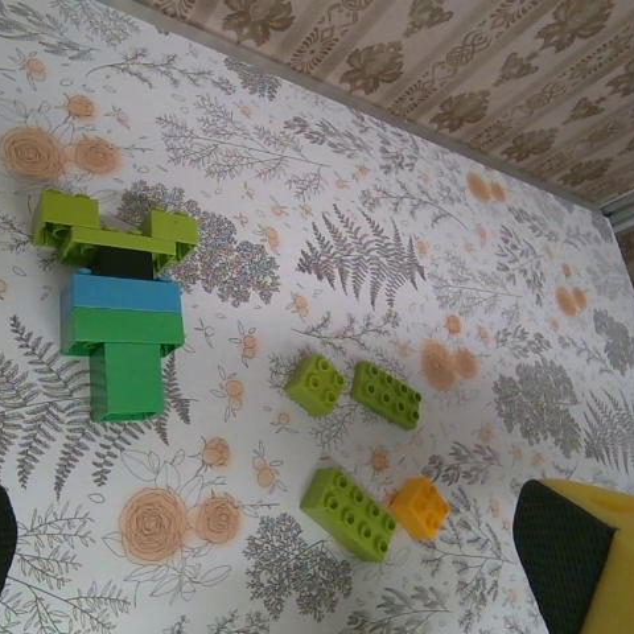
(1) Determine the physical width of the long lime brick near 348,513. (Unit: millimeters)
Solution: 35 mm
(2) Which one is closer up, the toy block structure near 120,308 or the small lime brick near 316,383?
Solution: the toy block structure
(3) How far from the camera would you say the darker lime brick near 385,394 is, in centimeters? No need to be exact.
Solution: 40 cm
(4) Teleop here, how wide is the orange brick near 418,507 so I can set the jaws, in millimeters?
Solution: 38 mm
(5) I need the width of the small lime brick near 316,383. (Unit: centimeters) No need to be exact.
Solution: 4 cm
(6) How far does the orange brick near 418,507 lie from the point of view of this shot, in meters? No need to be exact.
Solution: 0.37 m
